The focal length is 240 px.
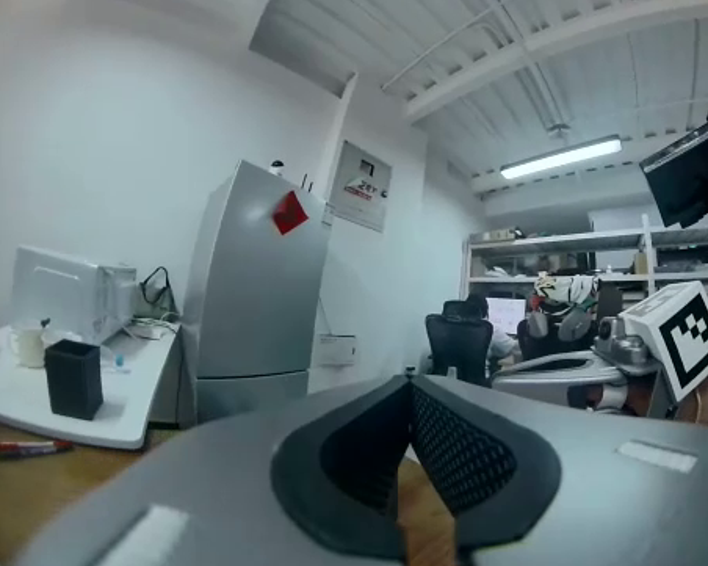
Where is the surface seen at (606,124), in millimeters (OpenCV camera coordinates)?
(2381, -1564, 1159)

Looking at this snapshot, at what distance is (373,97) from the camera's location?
172.7cm

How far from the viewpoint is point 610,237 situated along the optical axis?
1.44m

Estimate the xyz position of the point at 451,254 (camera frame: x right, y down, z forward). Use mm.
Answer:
(1185, -341, 2689)

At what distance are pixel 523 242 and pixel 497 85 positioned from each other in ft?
5.45

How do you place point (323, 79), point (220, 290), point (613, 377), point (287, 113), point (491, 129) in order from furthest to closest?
point (491, 129)
point (323, 79)
point (287, 113)
point (220, 290)
point (613, 377)

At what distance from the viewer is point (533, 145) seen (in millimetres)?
1892

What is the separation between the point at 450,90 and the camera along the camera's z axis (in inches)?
57.75

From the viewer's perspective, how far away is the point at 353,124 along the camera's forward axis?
1.64 metres

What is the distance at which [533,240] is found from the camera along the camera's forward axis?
2.08 metres

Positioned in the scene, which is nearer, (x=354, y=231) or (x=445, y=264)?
(x=354, y=231)

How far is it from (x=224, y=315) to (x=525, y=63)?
7.700 feet

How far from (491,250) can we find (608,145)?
1.75 m

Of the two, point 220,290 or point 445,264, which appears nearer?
point 220,290

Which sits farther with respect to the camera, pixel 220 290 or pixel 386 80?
pixel 386 80

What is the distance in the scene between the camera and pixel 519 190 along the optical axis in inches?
108.00

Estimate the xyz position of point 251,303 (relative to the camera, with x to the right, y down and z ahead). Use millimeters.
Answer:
(-417, 84, 962)

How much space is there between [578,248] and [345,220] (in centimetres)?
262.1

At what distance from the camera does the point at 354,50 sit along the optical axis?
144.2cm

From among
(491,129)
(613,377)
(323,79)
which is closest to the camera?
(613,377)

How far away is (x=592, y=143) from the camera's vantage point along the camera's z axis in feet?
3.64

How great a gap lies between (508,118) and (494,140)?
377 mm

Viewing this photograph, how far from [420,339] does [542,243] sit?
175.0 cm
